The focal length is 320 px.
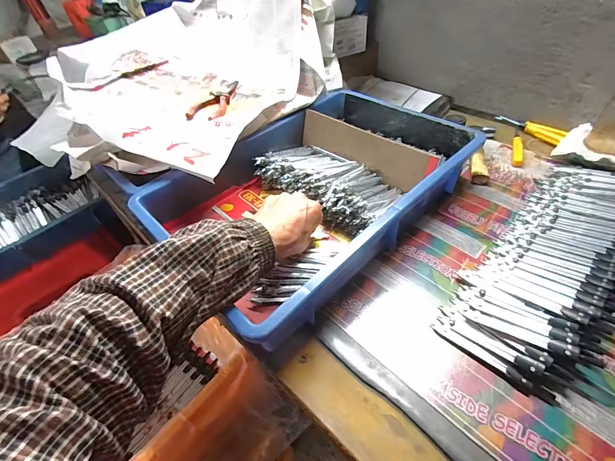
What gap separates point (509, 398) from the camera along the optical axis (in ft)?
0.975

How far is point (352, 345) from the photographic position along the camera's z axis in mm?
342

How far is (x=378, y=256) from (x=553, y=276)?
0.193 m

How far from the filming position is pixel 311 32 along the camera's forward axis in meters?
0.534

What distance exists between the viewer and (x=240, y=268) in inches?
11.32

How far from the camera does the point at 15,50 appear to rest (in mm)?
1136

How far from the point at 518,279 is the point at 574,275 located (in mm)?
55

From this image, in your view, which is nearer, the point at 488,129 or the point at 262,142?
the point at 262,142

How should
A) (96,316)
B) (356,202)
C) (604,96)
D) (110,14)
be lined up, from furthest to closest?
1. (110,14)
2. (604,96)
3. (356,202)
4. (96,316)

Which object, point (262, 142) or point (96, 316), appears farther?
point (262, 142)

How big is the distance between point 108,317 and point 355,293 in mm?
259

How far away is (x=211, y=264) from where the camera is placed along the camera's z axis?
0.918ft

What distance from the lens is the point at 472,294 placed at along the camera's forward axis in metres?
0.360

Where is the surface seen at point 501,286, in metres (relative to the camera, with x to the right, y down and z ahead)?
(0.220, 0.063, 0.362)

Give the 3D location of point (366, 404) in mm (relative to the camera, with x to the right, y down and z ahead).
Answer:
(56, 166, 305)

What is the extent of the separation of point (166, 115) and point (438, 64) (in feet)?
1.794

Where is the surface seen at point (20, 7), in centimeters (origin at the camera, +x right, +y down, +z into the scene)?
(-130.6, -101.6, 145.4)

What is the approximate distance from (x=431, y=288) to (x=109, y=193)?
58.5cm

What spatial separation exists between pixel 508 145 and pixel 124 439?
2.179 feet

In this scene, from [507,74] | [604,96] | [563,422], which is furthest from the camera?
[507,74]

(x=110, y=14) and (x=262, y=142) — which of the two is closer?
(x=262, y=142)

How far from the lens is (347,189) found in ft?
1.458

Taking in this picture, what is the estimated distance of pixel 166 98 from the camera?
547mm
